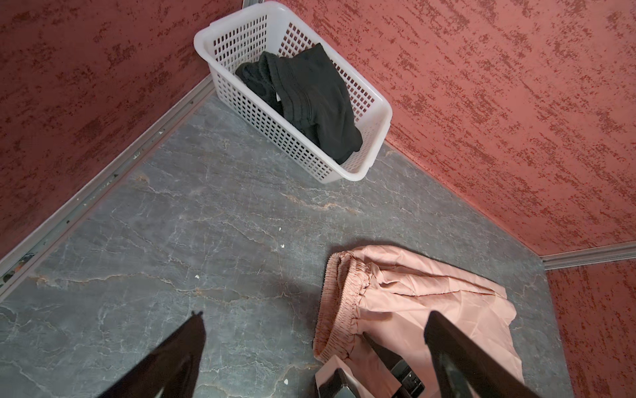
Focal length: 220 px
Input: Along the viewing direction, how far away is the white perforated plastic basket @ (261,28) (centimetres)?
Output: 47.6 centimetres
